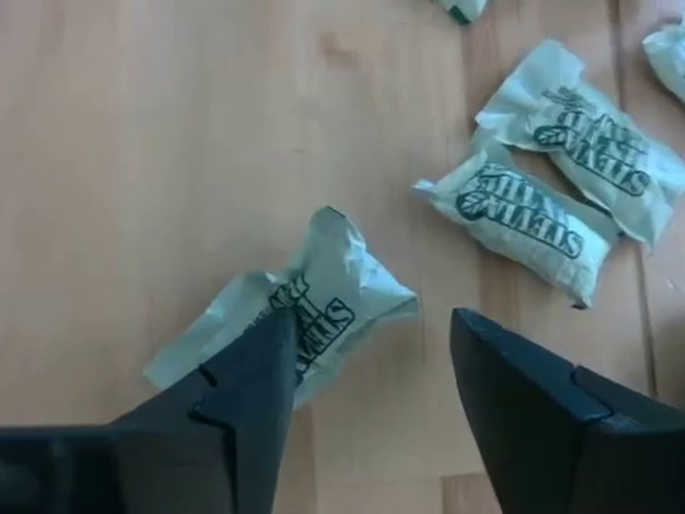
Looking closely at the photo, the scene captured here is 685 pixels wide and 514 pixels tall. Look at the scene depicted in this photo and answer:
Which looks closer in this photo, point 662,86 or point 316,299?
point 316,299

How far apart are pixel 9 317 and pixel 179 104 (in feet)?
0.205

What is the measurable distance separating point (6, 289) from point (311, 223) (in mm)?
71

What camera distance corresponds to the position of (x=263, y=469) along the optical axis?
0.075 metres

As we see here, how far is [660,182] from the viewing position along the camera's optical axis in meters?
0.119

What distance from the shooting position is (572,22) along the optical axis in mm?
126

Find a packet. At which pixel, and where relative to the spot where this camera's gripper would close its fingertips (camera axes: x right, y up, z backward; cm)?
(300, 321), offset (-1.9, 0.4, 0.6)

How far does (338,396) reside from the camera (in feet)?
0.364

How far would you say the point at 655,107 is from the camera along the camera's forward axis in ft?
0.413

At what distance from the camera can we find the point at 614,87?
0.125m

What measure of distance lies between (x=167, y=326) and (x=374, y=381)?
5.0cm

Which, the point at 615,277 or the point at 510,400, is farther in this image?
the point at 615,277

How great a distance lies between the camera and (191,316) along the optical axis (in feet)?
0.356

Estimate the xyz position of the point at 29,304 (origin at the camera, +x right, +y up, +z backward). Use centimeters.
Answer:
(-7.1, -1.1, -10.4)

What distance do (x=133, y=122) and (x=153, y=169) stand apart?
0.041 feet

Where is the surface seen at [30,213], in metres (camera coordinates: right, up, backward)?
(-0.072, 0.010, -0.106)

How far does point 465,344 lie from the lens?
0.101 m
